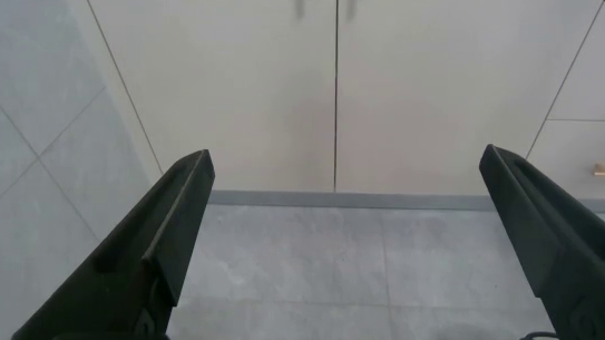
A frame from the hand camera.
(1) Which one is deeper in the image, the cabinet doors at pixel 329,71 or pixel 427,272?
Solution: pixel 427,272
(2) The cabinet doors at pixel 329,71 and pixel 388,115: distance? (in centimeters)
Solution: 15.0 cm
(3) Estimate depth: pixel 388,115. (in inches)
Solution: 27.7 in
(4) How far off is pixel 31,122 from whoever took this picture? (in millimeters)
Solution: 539 mm
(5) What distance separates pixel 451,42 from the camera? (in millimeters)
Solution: 589 mm
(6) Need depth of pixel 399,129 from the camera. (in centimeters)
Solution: 72.6 cm
